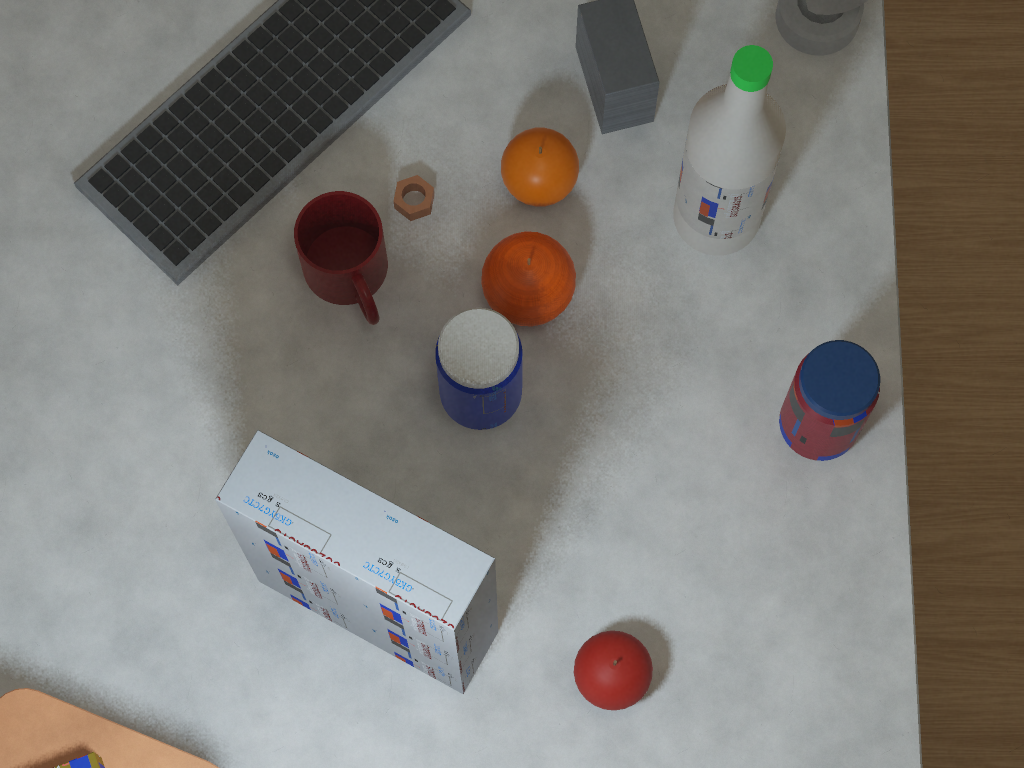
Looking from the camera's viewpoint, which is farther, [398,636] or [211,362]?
[211,362]

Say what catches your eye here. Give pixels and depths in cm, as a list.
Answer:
- keyboard [258,120]: 190.9 cm

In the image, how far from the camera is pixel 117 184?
6.205ft

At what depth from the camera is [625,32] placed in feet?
6.103

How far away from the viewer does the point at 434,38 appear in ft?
6.348

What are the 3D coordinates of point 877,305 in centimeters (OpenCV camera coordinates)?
(31.3, -6.7, 187.5)

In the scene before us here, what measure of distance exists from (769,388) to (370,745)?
44.8 cm

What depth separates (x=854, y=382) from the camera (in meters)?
1.717

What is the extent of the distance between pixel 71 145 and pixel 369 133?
0.261 meters

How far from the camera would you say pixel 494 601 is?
5.434 feet

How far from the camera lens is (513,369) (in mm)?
1743

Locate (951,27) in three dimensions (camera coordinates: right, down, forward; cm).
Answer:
(58.2, -47.2, 290.4)

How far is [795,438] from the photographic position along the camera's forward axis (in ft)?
5.914

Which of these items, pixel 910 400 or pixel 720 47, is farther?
pixel 910 400

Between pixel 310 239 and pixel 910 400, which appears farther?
pixel 910 400

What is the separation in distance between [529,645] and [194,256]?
1.442 ft

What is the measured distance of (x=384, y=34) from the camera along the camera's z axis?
193.3 cm

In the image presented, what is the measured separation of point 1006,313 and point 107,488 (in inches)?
54.00
